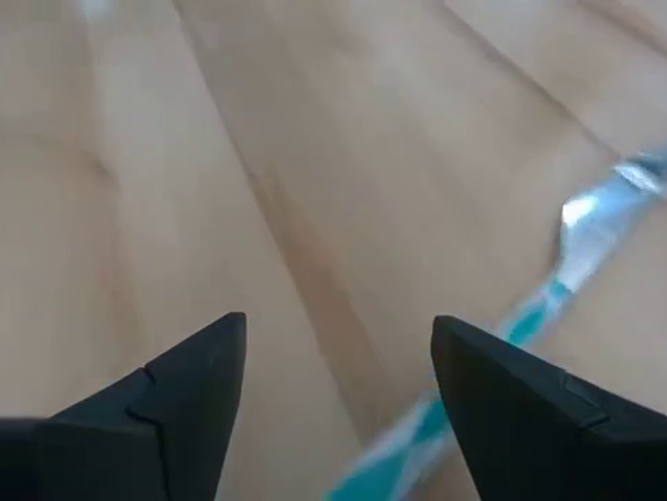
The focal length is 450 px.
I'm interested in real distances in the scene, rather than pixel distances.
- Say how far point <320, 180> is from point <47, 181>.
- 10.2 cm.
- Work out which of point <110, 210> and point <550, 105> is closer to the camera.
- Point <110, 210>.
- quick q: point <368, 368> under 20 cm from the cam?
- Yes.
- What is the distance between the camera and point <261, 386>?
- 12.0 cm.
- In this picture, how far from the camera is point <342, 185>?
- 16.6 cm.
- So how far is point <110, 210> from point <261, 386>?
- 8.5 cm.
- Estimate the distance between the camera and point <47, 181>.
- 16.1 cm.
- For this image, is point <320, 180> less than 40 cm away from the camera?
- Yes.
